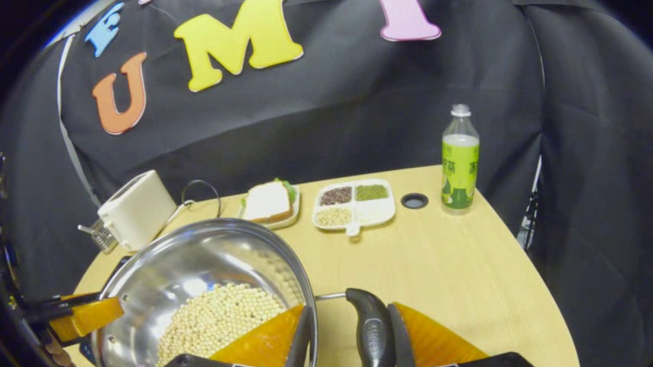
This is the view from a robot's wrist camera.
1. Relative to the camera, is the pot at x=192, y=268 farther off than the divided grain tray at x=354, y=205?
No
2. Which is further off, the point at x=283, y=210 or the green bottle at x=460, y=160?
The point at x=283, y=210
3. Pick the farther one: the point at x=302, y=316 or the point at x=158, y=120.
The point at x=158, y=120
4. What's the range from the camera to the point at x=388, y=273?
32.1 cm
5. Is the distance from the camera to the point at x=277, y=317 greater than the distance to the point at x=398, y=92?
No
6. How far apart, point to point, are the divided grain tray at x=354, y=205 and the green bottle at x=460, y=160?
22.3 cm
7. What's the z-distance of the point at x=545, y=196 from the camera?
59.5 cm
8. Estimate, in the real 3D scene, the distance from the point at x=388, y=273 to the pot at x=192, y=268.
26.5 cm
